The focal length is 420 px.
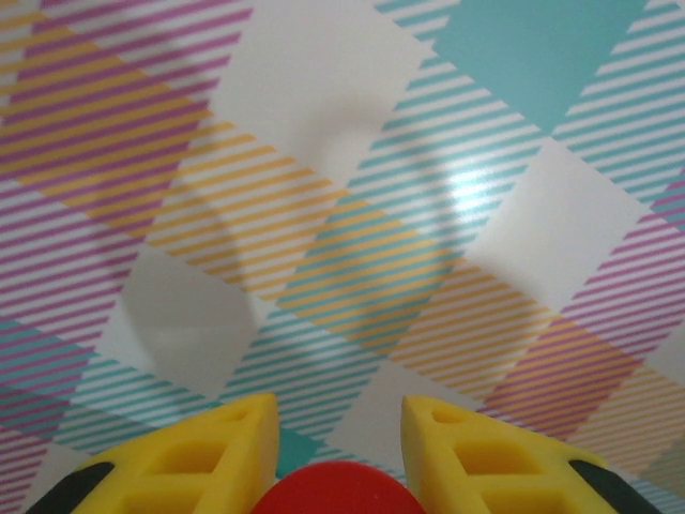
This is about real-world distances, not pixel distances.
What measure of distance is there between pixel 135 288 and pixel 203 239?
0.06 metres

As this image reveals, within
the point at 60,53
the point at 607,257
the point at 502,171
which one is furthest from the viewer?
the point at 607,257

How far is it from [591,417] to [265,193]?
1.001 feet

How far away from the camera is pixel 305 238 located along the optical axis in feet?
0.84

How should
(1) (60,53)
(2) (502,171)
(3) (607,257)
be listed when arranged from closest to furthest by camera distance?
(1) (60,53), (2) (502,171), (3) (607,257)

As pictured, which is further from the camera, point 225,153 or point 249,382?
point 249,382

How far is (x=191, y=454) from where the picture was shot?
0.07 meters

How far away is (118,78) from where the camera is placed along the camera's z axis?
0.21m

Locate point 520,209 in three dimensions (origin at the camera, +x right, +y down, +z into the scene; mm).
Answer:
(114, -30, 260)

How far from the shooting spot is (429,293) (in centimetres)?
27.7

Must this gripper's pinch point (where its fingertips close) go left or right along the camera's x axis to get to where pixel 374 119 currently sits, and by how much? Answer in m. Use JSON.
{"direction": "right", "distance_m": 0.020}

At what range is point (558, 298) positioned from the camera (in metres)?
0.29

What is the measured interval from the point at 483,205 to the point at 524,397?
0.16 metres

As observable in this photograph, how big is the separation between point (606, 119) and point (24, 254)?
0.35 m

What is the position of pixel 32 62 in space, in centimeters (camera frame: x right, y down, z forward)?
(-15.3, -9.8, 20.9)

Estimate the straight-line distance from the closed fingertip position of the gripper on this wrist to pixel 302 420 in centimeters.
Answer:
23.2

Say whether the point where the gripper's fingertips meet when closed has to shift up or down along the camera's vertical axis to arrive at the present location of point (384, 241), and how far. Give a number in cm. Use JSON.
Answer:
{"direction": "up", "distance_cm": 4.6}

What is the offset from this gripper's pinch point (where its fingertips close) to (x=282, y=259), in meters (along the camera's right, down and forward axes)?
(-0.034, -0.034, 0.167)

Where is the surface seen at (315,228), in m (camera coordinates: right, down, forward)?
(-0.013, -0.018, 0.254)

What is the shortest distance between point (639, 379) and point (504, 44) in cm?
26.9

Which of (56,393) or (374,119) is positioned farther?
(56,393)

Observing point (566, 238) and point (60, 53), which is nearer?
point (60, 53)

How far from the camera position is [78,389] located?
0.28 m

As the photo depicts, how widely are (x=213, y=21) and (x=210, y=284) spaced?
14.6 cm

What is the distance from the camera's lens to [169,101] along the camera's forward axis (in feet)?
0.73

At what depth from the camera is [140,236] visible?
247 millimetres

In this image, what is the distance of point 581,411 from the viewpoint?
327 mm
